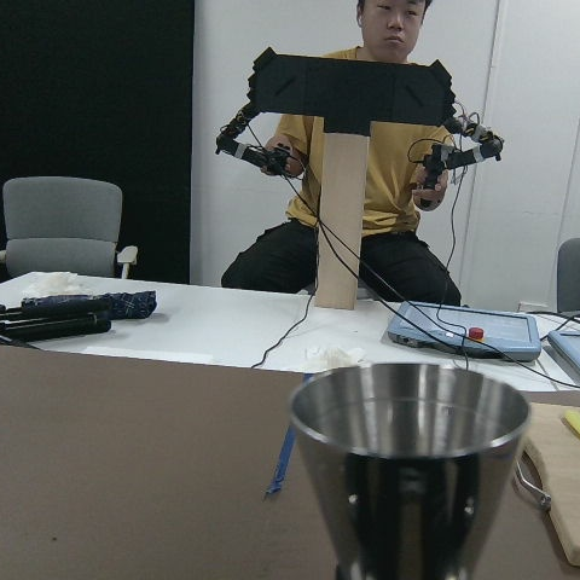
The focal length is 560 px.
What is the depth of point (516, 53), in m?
2.323
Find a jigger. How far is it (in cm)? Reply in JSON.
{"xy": [399, 504], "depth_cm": 21.6}
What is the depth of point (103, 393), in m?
0.610
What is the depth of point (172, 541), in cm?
40.6
